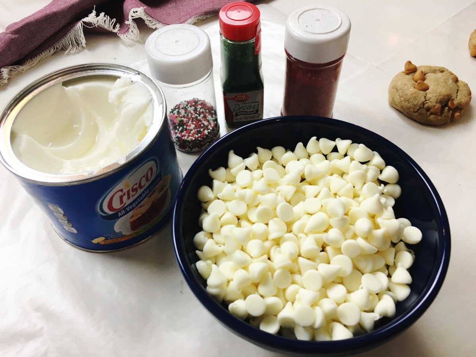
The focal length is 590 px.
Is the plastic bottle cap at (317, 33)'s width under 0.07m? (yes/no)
yes
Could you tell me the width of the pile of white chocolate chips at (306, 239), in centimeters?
12cm
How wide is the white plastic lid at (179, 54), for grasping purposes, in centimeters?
5cm
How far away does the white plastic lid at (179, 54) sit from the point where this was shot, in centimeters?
41cm
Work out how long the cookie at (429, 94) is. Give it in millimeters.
67mm
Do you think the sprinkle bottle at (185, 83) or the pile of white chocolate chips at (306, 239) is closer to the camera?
the pile of white chocolate chips
